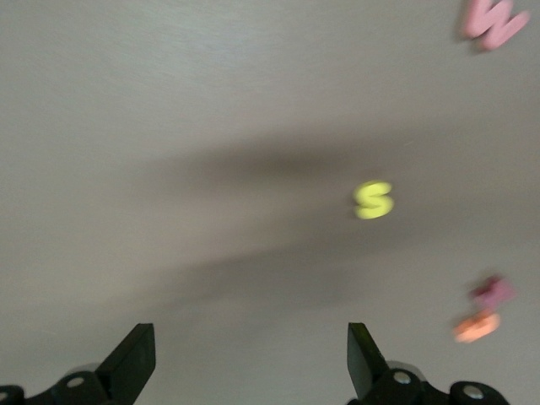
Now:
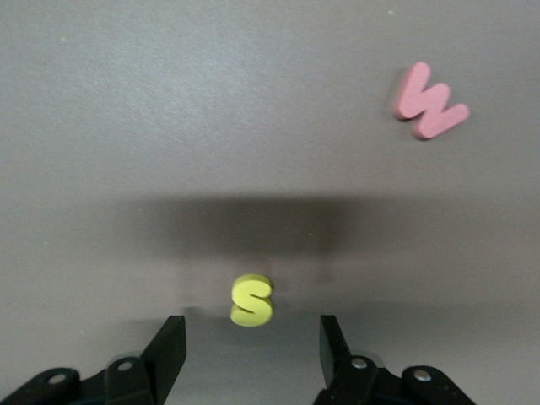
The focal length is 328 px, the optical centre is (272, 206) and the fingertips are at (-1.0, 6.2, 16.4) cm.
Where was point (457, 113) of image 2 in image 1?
[520, 20]
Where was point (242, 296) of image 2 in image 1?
[364, 198]
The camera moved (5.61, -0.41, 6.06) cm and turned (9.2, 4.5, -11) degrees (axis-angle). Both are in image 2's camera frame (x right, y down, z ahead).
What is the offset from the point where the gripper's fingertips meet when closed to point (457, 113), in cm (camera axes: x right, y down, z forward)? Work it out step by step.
Same point in image 1: (520, 20)
Lens distortion: small
With the camera's turn undone = (520, 20) rotated by (-9.2, -4.5, 11) degrees = (491, 133)
Shift in x = 491 − 457 = 34 px
Pixels from centre = 491 − 272 = 219 px
Depth = (focal length × move right − pixels from centre × move ahead) ÷ shift = (328 × 5.61 − 219 × 6.06) ÷ 34 = (1840.08 − 1327.14) ÷ 34 = 512.94 ÷ 34 = 15.1 cm
Right of the camera = (x − centre x) × depth ÷ focal length = (457 − 272) × 15.1 ÷ 328 = 8.5 cm
Down from the camera = (y − centre y) × depth ÷ focal length = (113 − 206) × 15.1 ÷ 328 = -4.3 cm
Offset = (right, down, depth) − fingertips = (8.5, -4.3, 15.1) − (-1.0, 6.2, 16.4) = (9.5, -10.5, -1.3) cm
Between the fingers? no
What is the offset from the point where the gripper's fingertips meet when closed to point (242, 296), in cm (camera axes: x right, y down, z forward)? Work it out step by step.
Same point in image 1: (364, 198)
Lens distortion: small
With the camera's turn undone = (364, 198) rotated by (-9.2, -4.5, 11) degrees = (333, 266)
Shift in x = 333 − 242 = 91 px
Pixels from centre = 333 − 272 = 61 px
Depth = (focal length × move right − pixels from centre × move ahead) ÷ shift = (328 × 5.61 − 61 × 6.06) ÷ 91 = (1840.08 − 369.66) ÷ 91 = 1470.42 ÷ 91 = 16.2 cm
Right of the camera = (x − centre x) × depth ÷ focal length = (242 − 272) × 16.2 ÷ 328 = -1.5 cm
Down from the camera = (y − centre y) × depth ÷ focal length = (296 − 206) × 16.2 ÷ 328 = 4.4 cm
Offset = (right, down, depth) − fingertips = (-1.5, 4.4, 16.2) − (-1.0, 6.2, 16.4) = (-0.5, -1.8, -0.2) cm
Between the fingers? maybe
